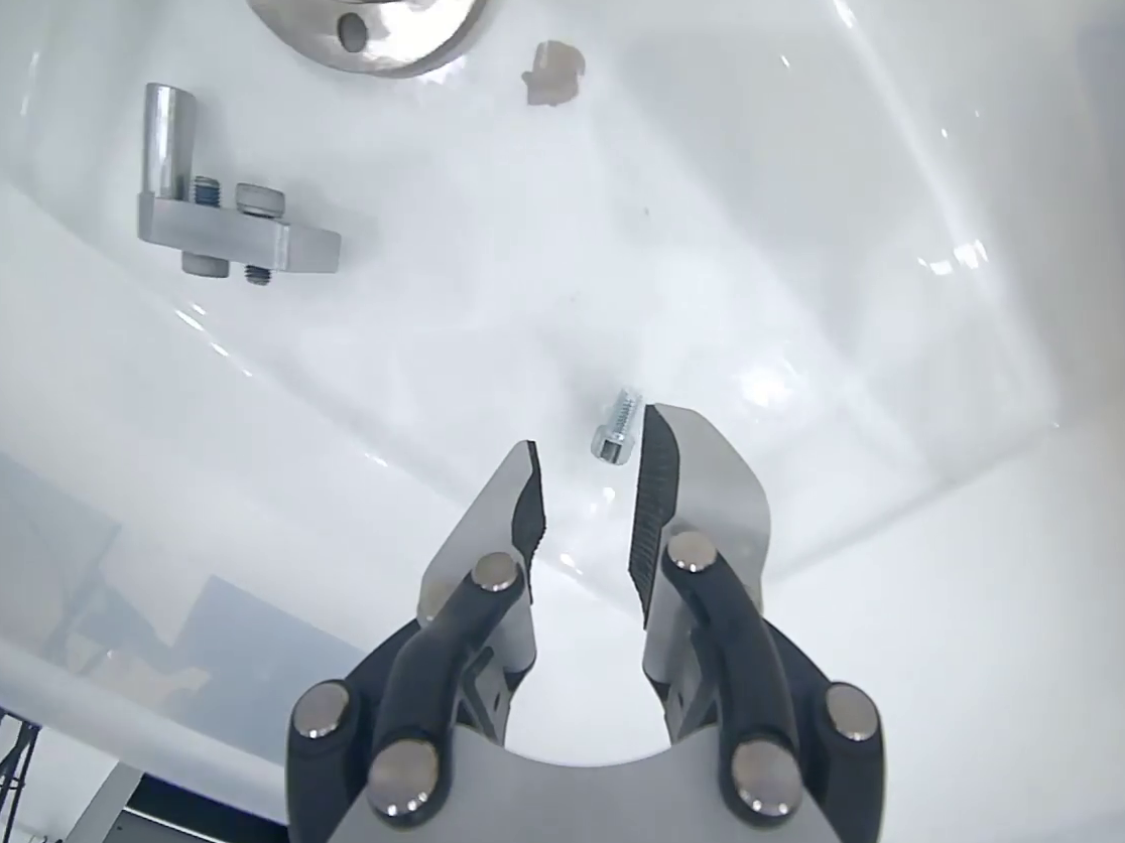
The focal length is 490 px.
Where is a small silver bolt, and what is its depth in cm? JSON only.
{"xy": [615, 426], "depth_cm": 15.6}
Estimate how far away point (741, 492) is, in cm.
10.1
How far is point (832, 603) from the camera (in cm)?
20.8
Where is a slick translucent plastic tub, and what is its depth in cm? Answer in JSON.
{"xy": [835, 245], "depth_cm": 12.4}
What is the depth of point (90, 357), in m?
0.153
